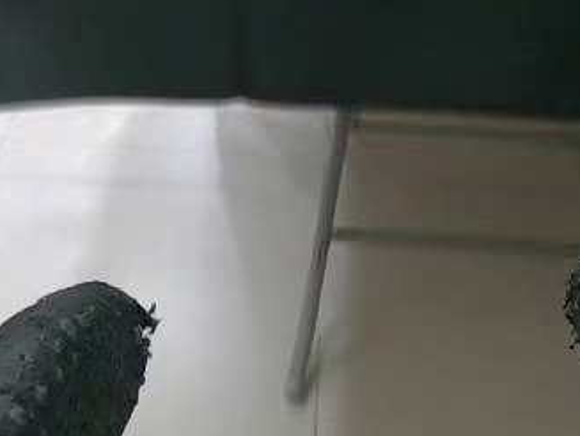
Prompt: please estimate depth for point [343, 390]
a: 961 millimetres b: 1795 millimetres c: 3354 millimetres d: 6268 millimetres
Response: a

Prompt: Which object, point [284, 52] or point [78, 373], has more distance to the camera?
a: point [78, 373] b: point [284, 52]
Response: b

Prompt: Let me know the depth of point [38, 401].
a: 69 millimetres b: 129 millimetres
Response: a

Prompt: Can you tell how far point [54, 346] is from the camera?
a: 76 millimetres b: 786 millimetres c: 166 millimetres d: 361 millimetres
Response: a

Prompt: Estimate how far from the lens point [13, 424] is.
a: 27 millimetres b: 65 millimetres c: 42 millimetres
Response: b

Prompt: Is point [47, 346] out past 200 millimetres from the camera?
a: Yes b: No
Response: b

